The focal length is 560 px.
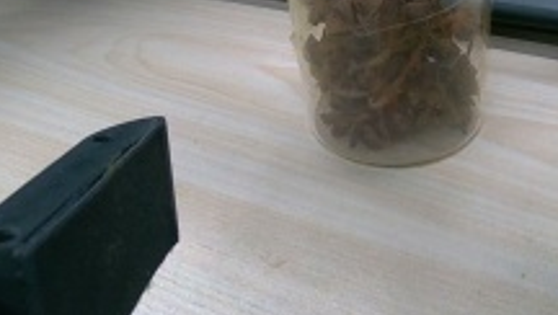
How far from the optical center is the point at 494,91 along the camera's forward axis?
0.677 feet

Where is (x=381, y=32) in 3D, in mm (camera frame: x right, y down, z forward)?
(29, -36, 157)

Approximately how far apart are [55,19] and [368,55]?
211mm

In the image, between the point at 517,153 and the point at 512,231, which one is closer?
the point at 512,231

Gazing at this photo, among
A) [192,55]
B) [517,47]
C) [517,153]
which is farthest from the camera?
[192,55]

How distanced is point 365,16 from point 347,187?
0.057 metres

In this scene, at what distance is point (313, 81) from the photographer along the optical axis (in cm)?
18.2

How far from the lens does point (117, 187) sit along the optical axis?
0.080 meters

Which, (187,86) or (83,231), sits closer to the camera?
(83,231)

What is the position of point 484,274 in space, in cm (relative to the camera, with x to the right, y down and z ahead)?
(5.6, 3.2, 14.9)

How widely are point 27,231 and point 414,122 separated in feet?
0.425

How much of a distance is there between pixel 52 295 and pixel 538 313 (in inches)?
4.60

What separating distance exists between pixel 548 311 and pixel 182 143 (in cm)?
13.6

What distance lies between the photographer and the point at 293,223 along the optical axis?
175mm

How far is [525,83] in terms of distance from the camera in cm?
20.7

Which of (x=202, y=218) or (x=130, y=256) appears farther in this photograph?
(x=202, y=218)

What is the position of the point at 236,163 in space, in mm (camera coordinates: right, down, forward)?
(-14, 2, 201)

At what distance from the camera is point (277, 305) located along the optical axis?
0.155 m

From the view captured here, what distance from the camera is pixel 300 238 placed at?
17.1cm

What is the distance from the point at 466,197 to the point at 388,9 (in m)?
0.064

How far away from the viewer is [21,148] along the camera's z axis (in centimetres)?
22.7

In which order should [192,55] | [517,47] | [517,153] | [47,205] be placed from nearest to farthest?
1. [47,205]
2. [517,153]
3. [517,47]
4. [192,55]

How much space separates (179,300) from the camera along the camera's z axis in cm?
16.3
